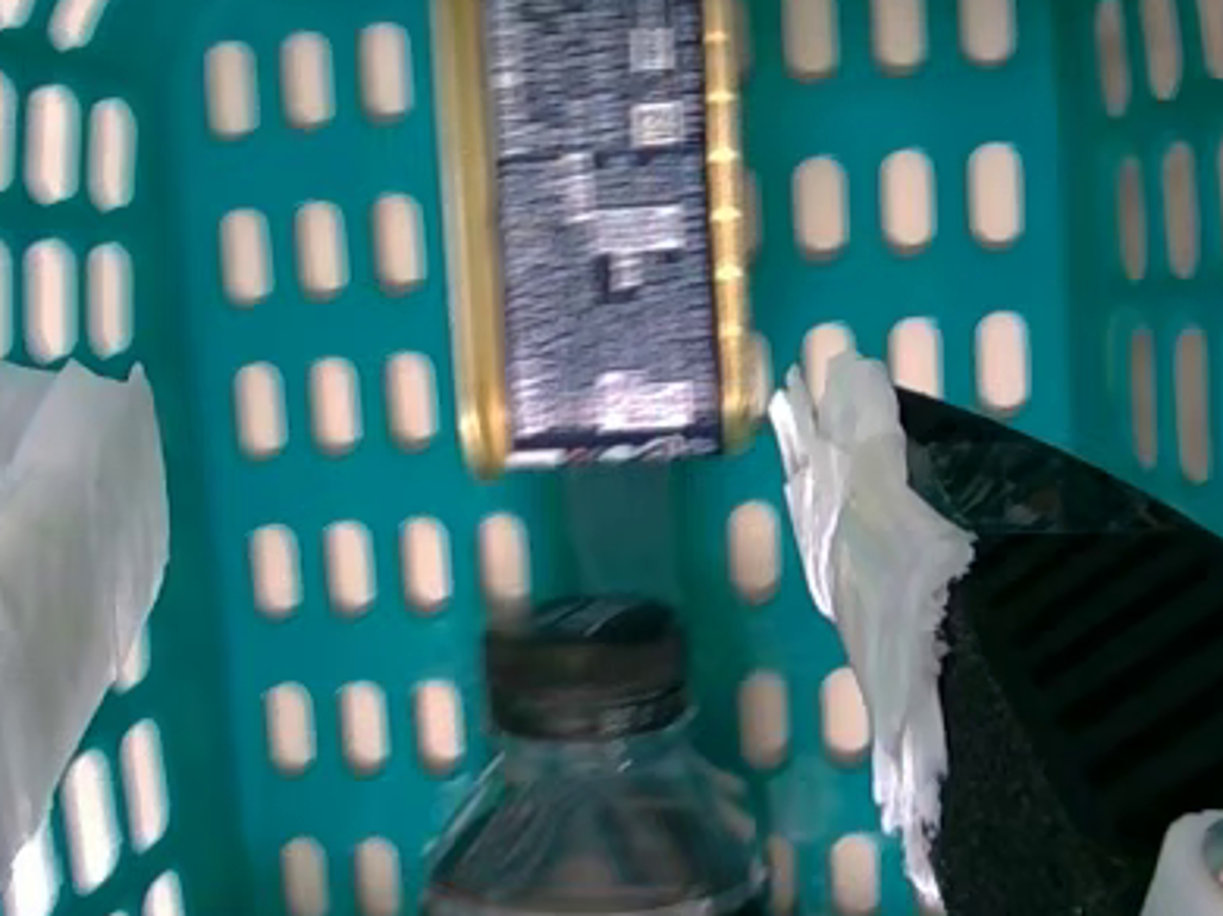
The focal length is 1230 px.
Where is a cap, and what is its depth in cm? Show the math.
Position in the image: (587, 666)
Opposite edges: (487, 668), (685, 668)
Size in the image = 685 − 487 = 198 px
Actual size ≈ 3.7 cm
Distance = focal length × actual size ÷ size in the image = 1230 × 3.7 ÷ 198 = 23.0 cm
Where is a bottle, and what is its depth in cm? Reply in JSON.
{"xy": [594, 898], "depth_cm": 21.1}
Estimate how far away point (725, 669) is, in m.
0.271
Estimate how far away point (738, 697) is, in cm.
27.2
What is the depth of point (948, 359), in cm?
25.9
